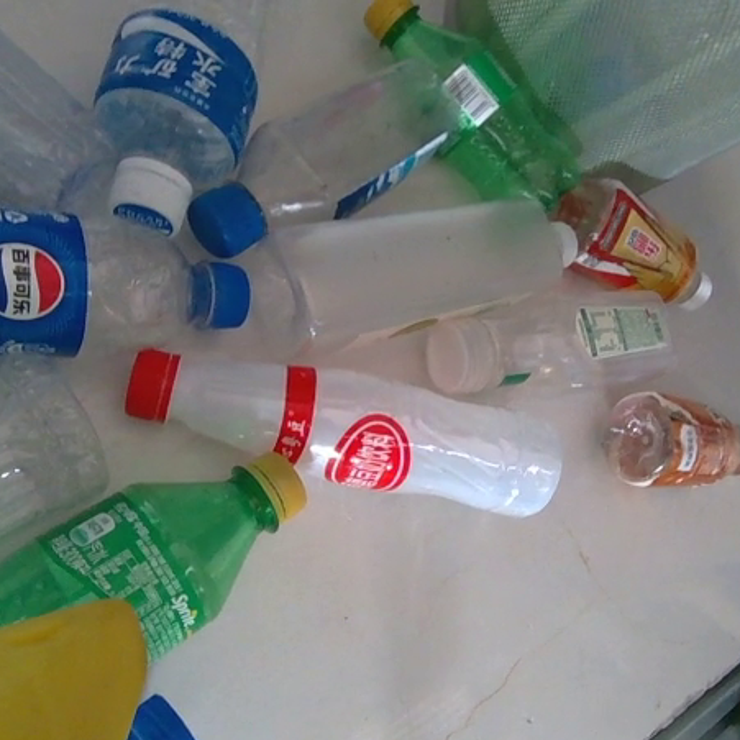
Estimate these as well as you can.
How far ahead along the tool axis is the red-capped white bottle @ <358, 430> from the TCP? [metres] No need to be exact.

0.18

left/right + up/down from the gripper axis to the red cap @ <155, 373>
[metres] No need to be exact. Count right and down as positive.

-0.12, 0.04

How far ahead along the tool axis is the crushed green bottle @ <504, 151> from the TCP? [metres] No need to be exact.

0.34

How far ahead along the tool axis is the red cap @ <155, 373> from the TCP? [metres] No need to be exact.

0.17

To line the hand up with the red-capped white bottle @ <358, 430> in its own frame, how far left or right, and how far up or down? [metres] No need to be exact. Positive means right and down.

-0.04, 0.07

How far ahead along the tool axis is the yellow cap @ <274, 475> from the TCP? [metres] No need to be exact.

0.16

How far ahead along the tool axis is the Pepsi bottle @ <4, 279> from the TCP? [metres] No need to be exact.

0.14

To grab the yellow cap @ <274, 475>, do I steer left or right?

left

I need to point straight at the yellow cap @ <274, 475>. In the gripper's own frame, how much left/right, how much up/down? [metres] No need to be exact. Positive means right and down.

-0.07, 0.07

